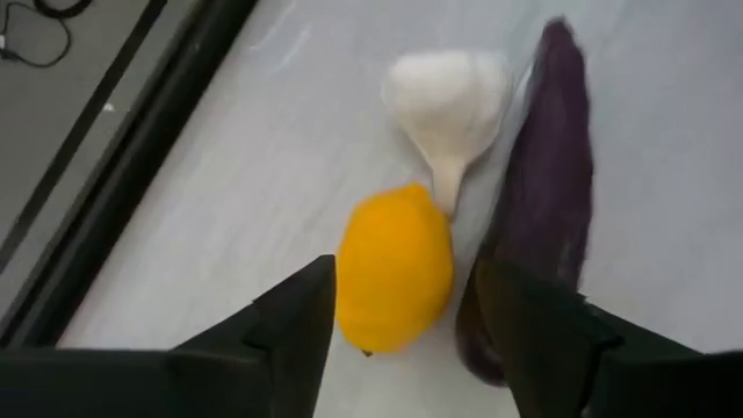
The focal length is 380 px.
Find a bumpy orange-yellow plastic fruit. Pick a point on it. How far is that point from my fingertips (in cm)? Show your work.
Where the fingertips would meet: pixel (409, 278), depth ≈ 11.0 cm
Bumpy orange-yellow plastic fruit: pixel (396, 259), depth ≈ 13.0 cm
Ahead = object depth - fingertip depth = 13.0 - 11.0 = 2.0 cm
Right of the fingertips ≈ -0.3 cm
Down from the fingertips ≈ -0.3 cm
Distance = sqrt(ahead^2 + right^2 + down^2) = sqrt(2.0^2 + (-0.3)^2 + (-0.3)^2) = 2.0 cm
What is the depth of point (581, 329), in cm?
6.4
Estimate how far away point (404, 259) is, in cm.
13.0
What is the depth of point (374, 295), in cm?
13.1
